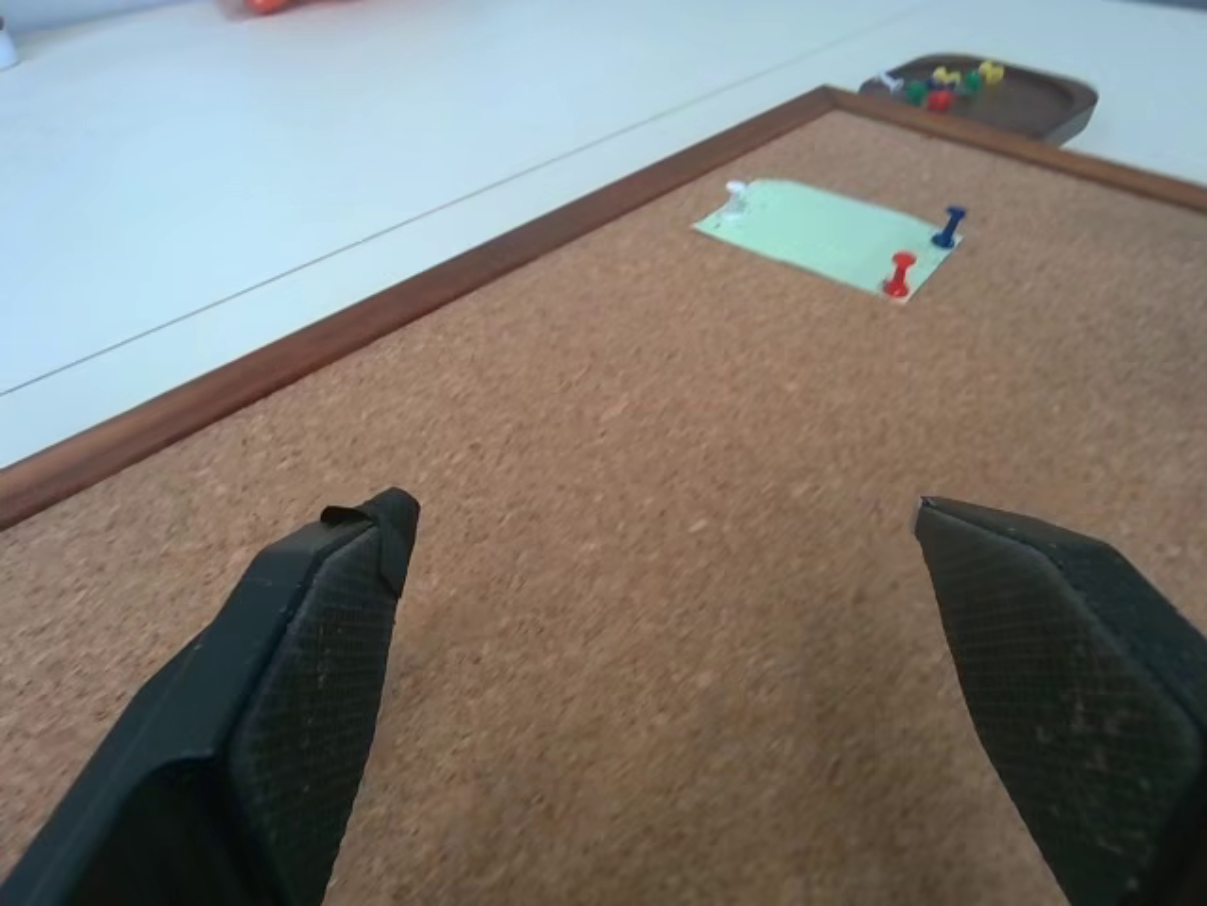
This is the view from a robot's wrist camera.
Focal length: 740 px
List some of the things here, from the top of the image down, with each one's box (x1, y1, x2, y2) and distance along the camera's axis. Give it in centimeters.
1. dark brown tray: [860, 53, 1098, 145], 33.4 cm
2. cork board: [0, 113, 1207, 906], 13.9 cm
3. green paper note: [694, 179, 954, 302], 24.4 cm
4. white push pin: [722, 181, 749, 217], 26.1 cm
5. red push pin: [883, 251, 917, 298], 21.7 cm

